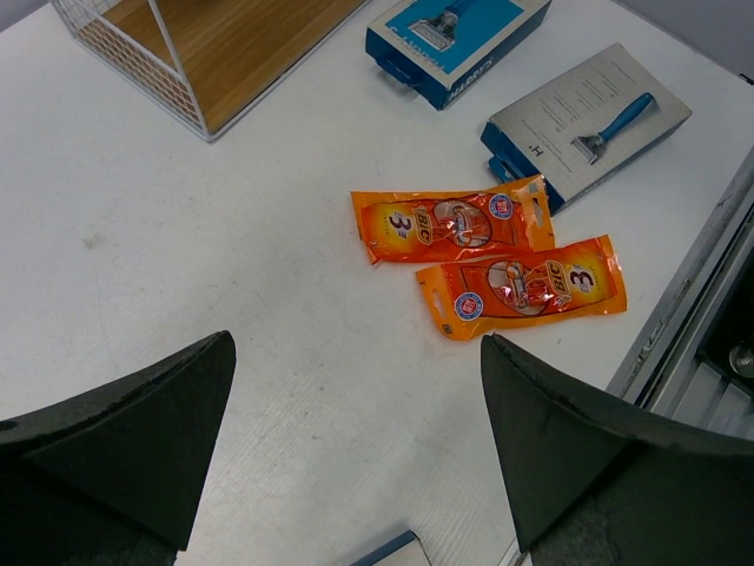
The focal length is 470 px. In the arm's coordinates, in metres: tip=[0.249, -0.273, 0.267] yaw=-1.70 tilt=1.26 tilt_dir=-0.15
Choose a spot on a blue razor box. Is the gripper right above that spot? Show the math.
Blue razor box: pixel (432, 44)
Going straight down, the gripper lands at: (347, 418)
Error right in the image ≈ 0.075 m
Error up in the image ≈ 0.374 m
Image right, in the arm's axes = (cos(yaw), sin(yaw)) = (cos(-1.70), sin(-1.70)) = (-0.129, -0.992)
Image up, in the arm's axes = (-sin(yaw), cos(yaw)) = (0.992, -0.129)
Move = error right * image right + error up * image up = 0.075 * (-0.129, -0.992) + 0.374 * (0.992, -0.129) = (0.361, -0.123) m
Target = tip + move = (0.249, -0.273) + (0.361, -0.123) = (0.610, -0.396) m
Length of the move = sqrt(0.361^2 + (-0.123)^2) = 0.381 m
Lined up (within 0.02 m)? 0.381 >= 0.02, so no
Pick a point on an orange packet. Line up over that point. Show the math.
Orange packet: pixel (516, 289)
Going straight down, the gripper lands at: (347, 418)
Error right in the image ≈ 0.146 m
Error up in the image ≈ 0.112 m
Image right, in the arm's axes = (cos(yaw), sin(yaw)) = (cos(-1.70), sin(-1.70)) = (-0.129, -0.992)
Image up, in the arm's axes = (-sin(yaw), cos(yaw)) = (0.992, -0.129)
Move = error right * image right + error up * image up = 0.146 * (-0.129, -0.992) + 0.112 * (0.992, -0.129) = (0.092, -0.159) m
Target = tip + move = (0.249, -0.273) + (0.092, -0.159) = (0.341, -0.432) m
Length of the move = sqrt(0.092^2 + (-0.159)^2) = 0.184 m
Lined up before moving (within 0.02 m)? 0.184 >= 0.02, so no
